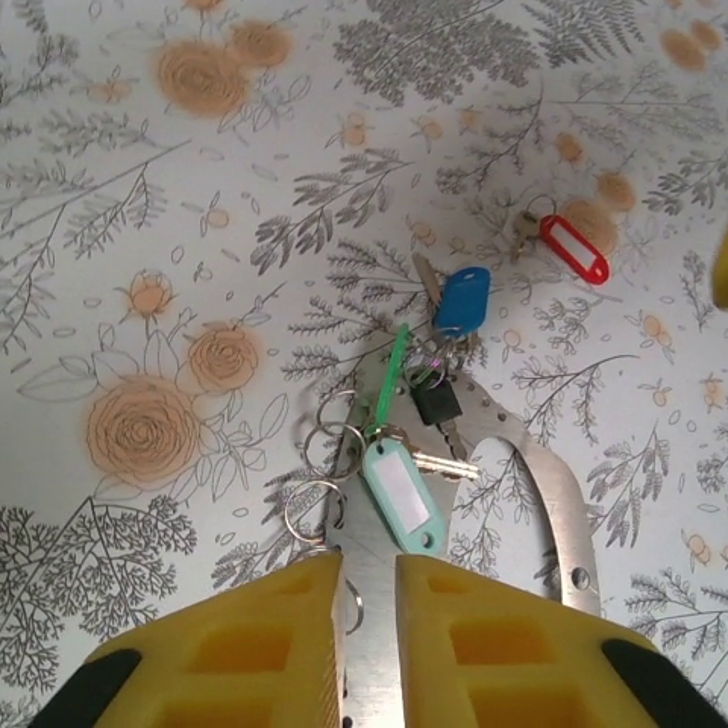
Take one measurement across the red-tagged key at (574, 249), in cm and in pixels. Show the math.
True span ≈ 4.9 cm
Edge pixels: (542, 218), (606, 281)
Span in the image = √((606 − 542)² + (281 − 218)²) = 90 px
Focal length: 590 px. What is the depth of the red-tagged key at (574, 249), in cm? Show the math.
Depth = focal length × true span ÷ span in the image = 590 × 4.9 ÷ 90 = 32.1 cm
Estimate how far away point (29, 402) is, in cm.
20.7
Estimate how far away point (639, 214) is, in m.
0.354
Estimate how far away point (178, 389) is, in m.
0.227
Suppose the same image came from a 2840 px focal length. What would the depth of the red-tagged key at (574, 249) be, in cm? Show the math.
Depth = focal length × true span ÷ span in the image = 2840 × 4.9 ÷ 90 = 154.6 cm
